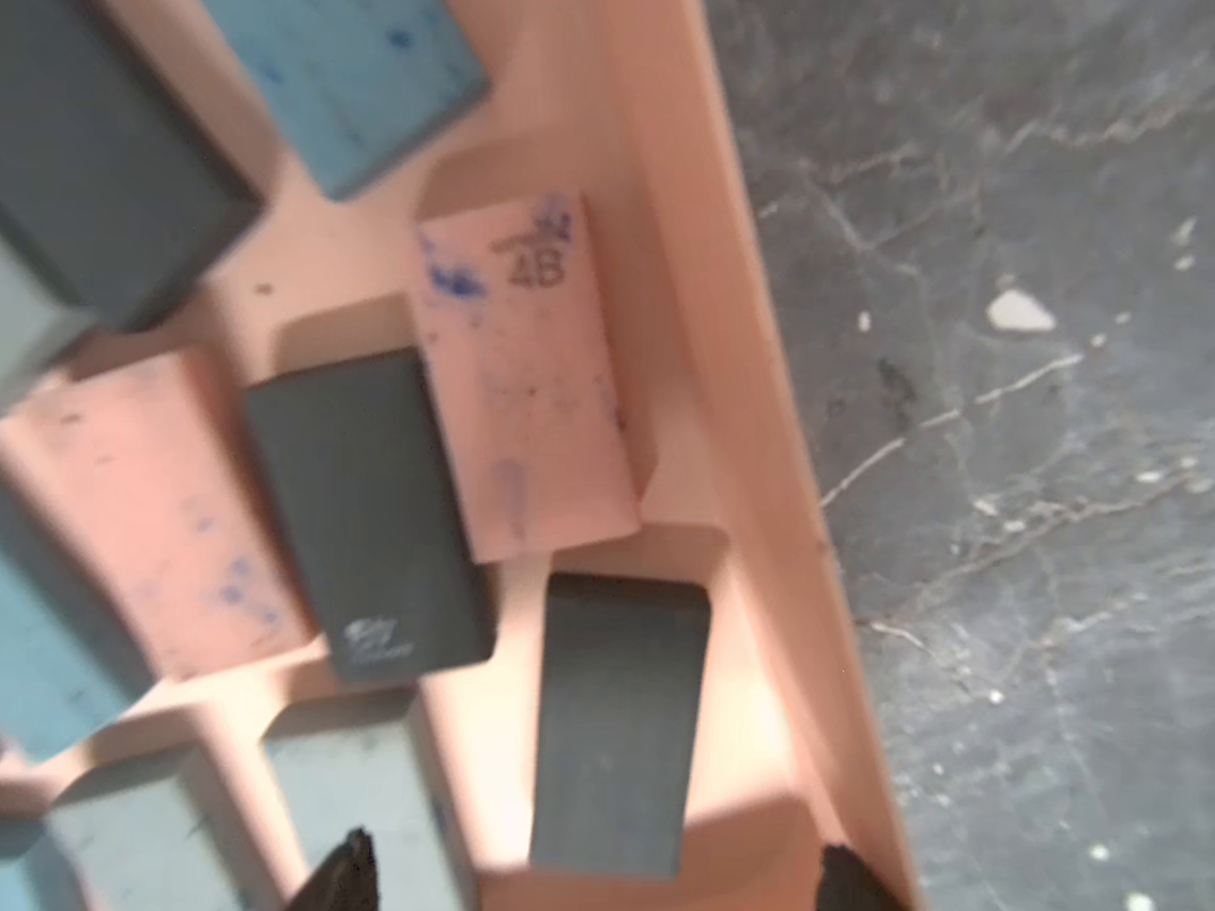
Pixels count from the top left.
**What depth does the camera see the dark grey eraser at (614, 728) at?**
12 cm.

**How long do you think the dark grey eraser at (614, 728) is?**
5 cm.

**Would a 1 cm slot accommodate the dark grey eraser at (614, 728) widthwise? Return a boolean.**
False

